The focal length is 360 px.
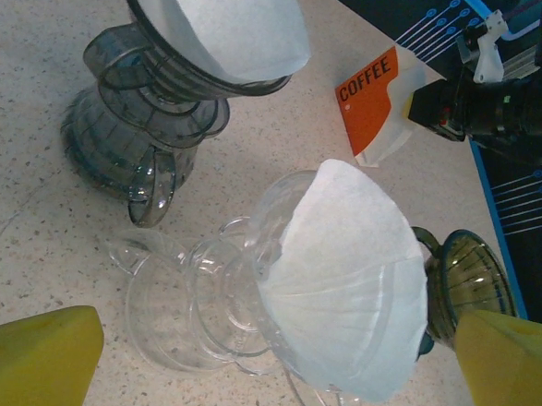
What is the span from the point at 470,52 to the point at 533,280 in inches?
21.87

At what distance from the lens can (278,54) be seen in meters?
0.196

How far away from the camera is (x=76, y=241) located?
10.59 inches

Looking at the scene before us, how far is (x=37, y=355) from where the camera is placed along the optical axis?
0.071 m

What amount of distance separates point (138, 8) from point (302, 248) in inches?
5.97

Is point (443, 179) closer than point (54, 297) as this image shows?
No

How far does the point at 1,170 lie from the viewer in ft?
0.835

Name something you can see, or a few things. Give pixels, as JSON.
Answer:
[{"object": "clear dripper", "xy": [208, 299]}]

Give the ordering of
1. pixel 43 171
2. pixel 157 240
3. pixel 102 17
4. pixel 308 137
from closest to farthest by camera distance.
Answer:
pixel 157 240 → pixel 43 171 → pixel 102 17 → pixel 308 137

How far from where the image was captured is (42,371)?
0.239 ft

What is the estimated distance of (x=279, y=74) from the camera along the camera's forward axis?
190mm

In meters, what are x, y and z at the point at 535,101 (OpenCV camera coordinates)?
(0.249, -0.095, 0.331)

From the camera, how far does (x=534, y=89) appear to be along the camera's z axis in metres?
0.335

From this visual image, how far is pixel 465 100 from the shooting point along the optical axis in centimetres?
38.9

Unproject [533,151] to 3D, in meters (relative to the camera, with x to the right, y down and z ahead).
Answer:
(0.277, -0.054, 0.373)

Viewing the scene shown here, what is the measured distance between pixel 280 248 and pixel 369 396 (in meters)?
0.071

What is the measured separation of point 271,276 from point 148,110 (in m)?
0.149

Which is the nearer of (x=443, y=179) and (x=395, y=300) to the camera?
(x=395, y=300)
